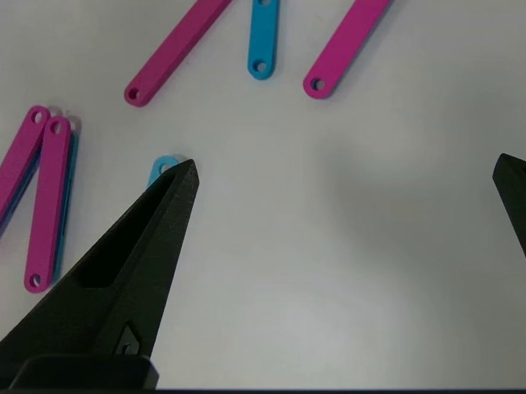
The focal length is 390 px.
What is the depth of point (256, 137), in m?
0.270
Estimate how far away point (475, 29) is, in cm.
25.4
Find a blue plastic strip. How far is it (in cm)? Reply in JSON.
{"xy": [264, 22], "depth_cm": 27.2}
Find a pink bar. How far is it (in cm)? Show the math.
Position in the image: (367, 9)
Opposite edges: (342, 20), (368, 37)
Span in pixels = sqrt((368 - 342)**2 + (37 - 20)**2) = 31 px
Actual span ~ 2.1 cm
Distance from the camera = focal length * actual span / span in pixels = 390 * 2.1 / 31 = 26.4 cm
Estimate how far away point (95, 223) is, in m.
0.282
